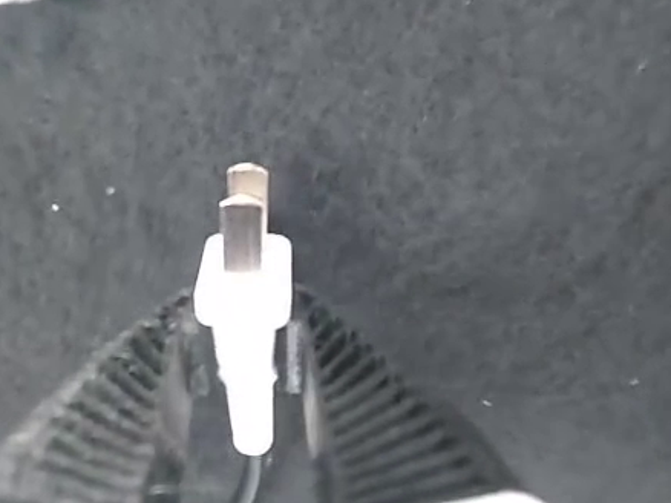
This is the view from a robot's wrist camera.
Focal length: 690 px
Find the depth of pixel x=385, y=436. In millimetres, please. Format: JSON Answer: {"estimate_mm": 93}
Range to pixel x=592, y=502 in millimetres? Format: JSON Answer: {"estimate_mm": 158}
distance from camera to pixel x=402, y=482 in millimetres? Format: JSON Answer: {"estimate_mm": 86}
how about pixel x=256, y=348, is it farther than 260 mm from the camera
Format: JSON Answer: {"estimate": false}
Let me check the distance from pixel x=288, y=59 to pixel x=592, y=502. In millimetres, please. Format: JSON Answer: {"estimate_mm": 115}
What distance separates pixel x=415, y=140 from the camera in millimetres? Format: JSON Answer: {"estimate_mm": 128}
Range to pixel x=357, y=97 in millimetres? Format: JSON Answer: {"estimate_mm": 125}
